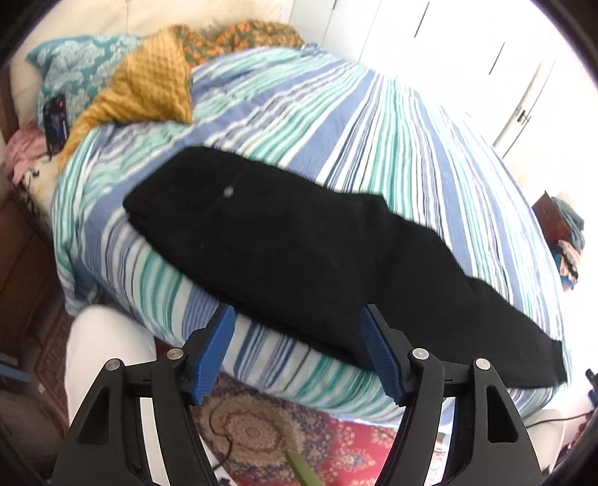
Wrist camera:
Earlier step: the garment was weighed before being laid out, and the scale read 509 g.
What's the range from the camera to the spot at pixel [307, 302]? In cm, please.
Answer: 21.8
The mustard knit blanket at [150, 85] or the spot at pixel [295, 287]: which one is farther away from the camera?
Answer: mustard knit blanket at [150, 85]
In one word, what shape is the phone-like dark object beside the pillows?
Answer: Rectangular
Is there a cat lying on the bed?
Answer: No, there's no cat.
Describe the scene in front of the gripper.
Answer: A pair of black trousers is laid out across a bed with a striped cover, in front of the open gripper. Pillows and a mustard-coloured cloth are at the far left of the bed, with white cupboard doors behind it. A red patterned rug covers part of the floor.
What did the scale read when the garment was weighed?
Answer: 509 g
